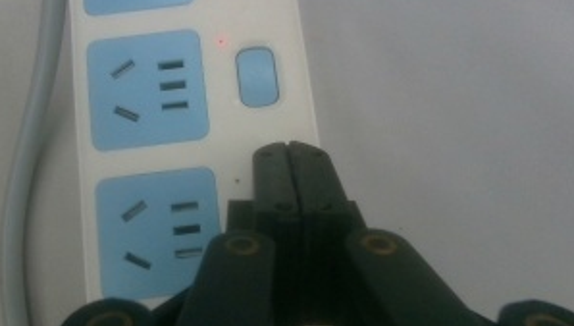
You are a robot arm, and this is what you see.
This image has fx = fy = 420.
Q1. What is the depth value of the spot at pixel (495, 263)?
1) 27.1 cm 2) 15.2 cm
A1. 2

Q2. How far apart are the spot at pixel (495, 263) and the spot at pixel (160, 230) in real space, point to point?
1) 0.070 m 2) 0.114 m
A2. 2

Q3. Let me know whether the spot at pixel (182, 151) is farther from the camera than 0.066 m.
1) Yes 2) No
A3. 1

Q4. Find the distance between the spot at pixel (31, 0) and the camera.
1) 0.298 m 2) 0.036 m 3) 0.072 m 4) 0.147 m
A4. 4

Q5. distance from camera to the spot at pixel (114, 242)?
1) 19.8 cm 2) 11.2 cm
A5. 2

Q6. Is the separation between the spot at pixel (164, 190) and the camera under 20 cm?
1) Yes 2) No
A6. 1

